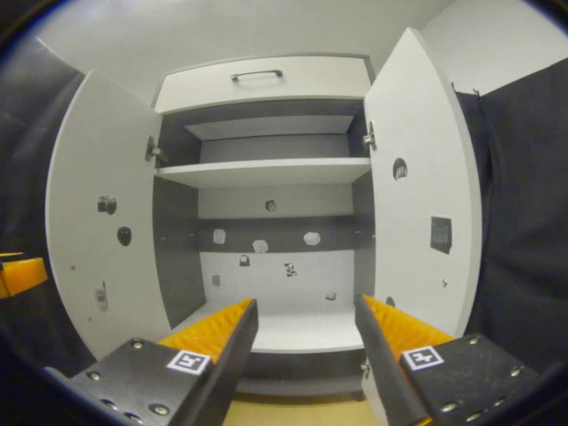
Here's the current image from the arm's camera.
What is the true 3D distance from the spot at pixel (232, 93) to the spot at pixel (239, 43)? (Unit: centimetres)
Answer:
About 85.6cm
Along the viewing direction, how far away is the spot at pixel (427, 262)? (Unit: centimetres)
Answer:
About 20.6cm
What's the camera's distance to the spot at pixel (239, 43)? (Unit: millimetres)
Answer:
About 826mm
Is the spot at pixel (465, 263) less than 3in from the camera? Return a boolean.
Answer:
False
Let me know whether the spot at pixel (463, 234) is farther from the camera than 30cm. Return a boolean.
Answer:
False
